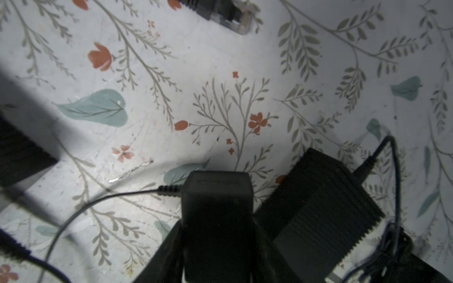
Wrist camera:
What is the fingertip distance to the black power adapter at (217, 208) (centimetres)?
2.9

